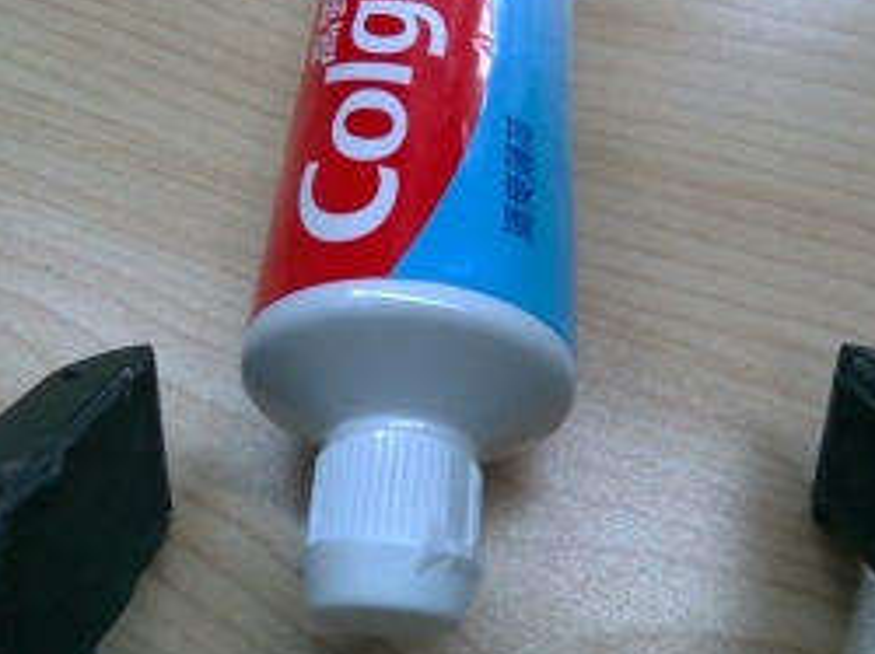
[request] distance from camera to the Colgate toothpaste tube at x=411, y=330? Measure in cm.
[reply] About 7.3 cm from the camera.
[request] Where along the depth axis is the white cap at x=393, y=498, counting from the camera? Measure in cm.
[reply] Around 7.3 cm.
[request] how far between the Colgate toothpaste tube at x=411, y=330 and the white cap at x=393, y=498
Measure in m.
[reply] My estimate is 0.016 m.
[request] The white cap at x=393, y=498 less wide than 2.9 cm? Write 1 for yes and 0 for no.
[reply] 1
